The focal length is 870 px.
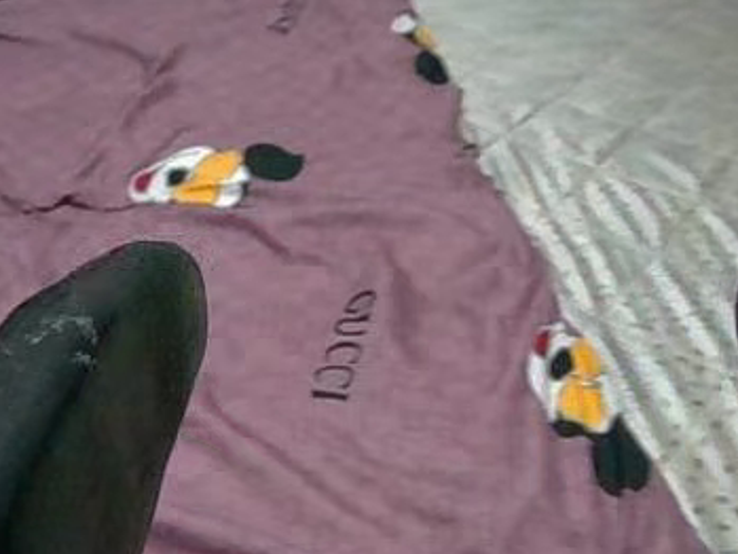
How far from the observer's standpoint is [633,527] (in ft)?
1.48

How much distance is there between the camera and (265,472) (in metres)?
0.47

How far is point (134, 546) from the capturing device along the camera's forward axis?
0.283ft

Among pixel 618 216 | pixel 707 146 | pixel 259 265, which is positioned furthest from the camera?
pixel 707 146

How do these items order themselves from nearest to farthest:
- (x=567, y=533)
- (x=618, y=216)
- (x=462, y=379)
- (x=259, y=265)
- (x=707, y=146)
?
(x=567, y=533)
(x=462, y=379)
(x=259, y=265)
(x=618, y=216)
(x=707, y=146)

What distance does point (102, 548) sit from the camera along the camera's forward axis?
76 millimetres

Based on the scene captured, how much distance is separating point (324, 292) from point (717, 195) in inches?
14.81

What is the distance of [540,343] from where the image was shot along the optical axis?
0.55 m

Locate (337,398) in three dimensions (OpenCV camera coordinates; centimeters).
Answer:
(-1.8, 7.2, 51.6)

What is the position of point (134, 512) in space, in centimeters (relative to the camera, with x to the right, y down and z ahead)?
(-2.2, 2.2, 8.5)

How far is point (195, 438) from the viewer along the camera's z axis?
0.49 m

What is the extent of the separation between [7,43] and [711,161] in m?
0.69

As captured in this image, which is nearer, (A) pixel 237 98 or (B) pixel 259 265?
(B) pixel 259 265

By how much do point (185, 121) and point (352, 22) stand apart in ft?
0.80

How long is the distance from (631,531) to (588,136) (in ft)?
1.49

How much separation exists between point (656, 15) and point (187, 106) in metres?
0.61

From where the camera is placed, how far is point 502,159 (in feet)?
2.52

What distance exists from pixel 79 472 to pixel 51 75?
32.19 inches

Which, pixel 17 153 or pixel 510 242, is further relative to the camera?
pixel 17 153

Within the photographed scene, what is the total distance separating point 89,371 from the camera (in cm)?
7.2

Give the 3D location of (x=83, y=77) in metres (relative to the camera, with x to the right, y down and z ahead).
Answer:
(-0.265, -0.187, 0.812)

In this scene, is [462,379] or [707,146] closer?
[462,379]

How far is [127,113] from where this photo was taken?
2.498ft
